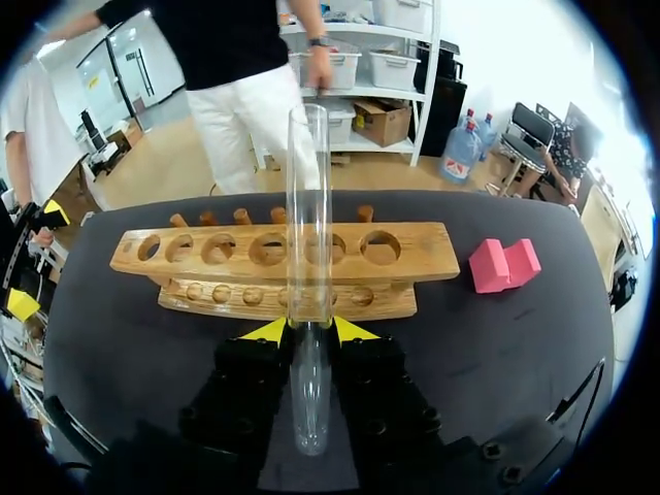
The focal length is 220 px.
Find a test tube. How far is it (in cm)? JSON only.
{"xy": [307, 155], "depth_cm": 9.3}
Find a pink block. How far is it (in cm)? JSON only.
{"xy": [489, 265], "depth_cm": 15.6}
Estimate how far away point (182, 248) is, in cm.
12.3
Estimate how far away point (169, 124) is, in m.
2.50
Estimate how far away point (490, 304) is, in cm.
16.3
